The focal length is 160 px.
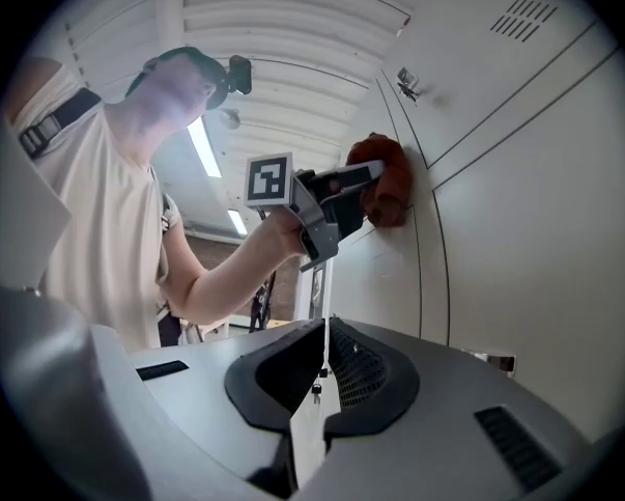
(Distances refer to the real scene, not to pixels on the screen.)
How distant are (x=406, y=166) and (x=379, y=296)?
0.573ft

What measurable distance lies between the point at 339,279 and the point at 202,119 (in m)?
1.750

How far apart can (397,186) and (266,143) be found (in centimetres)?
196.9

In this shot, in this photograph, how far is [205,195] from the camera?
2.799m

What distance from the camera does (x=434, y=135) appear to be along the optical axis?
4.80 inches

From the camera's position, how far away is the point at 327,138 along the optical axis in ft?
4.837

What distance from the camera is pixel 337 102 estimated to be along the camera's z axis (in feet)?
3.540

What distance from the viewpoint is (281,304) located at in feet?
15.100

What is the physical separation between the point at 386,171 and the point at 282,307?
4883 mm

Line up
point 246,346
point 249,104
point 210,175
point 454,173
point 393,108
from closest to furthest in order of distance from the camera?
point 246,346, point 454,173, point 393,108, point 249,104, point 210,175

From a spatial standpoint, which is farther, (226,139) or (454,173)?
(226,139)

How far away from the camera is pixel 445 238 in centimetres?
11.3

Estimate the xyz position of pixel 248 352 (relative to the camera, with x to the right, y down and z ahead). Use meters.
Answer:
(-0.031, 0.049, 0.066)

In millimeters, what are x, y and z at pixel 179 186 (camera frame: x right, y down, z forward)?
(-2712, -1261, 2521)

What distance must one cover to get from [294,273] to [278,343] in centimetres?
472.3

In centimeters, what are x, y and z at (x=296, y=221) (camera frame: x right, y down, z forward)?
(-2.0, -3.7, 19.7)

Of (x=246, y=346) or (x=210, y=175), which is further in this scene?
(x=210, y=175)

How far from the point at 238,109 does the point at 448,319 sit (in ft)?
6.630

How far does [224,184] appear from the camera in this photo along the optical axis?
7.964ft

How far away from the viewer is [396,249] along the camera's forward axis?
7.14 inches

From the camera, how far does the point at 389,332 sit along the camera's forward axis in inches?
3.20

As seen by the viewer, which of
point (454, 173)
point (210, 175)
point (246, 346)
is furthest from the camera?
point (210, 175)

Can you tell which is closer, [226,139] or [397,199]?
[397,199]
